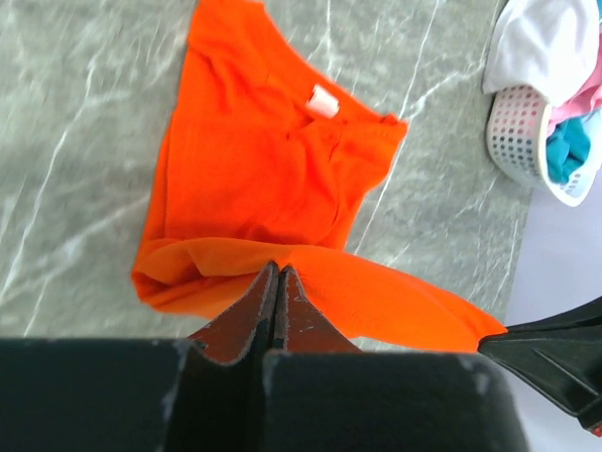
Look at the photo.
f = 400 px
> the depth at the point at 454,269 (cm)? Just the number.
57.0
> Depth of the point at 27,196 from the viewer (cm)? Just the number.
23.5
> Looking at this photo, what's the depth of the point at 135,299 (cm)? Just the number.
28.8
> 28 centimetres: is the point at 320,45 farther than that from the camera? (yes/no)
Yes.
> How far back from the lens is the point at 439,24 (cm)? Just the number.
44.6
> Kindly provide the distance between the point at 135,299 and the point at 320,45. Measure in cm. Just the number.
26.1
